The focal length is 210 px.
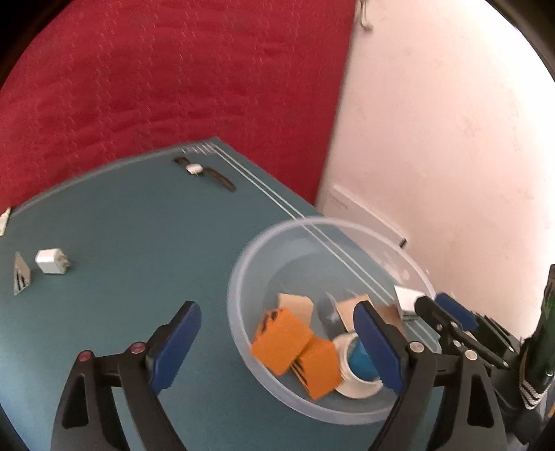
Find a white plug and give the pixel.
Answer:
(50,260)

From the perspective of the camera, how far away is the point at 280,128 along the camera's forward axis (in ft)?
2.006

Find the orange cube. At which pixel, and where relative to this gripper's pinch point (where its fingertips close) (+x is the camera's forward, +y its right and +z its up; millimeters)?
(281, 342), offset (1, 2, -31)

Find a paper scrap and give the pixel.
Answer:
(3, 218)

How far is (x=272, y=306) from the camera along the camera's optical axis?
0.636 ft

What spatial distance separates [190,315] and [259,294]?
103 millimetres

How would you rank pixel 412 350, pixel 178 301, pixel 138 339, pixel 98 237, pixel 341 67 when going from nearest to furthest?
pixel 412 350, pixel 138 339, pixel 178 301, pixel 98 237, pixel 341 67

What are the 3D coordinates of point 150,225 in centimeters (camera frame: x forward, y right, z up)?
(24.8, -17.0, 2.4)

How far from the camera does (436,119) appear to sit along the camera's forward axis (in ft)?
1.437

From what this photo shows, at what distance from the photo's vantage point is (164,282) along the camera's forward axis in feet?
0.635

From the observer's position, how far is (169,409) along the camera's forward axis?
0.109m

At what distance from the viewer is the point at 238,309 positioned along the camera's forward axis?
152mm

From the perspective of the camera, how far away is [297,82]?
524 mm

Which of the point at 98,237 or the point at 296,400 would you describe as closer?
the point at 296,400

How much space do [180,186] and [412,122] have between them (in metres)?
0.696

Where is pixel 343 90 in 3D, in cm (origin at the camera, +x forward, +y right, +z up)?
(66.1, 26.1, 60.6)

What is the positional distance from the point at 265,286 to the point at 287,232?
0.064 meters

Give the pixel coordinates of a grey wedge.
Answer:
(20, 277)

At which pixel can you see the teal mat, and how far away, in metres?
[138,242], 0.224 metres

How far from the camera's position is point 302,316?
174mm

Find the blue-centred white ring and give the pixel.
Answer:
[357,379]

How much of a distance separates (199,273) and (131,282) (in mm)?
77

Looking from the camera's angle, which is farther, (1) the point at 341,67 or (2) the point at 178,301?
(1) the point at 341,67
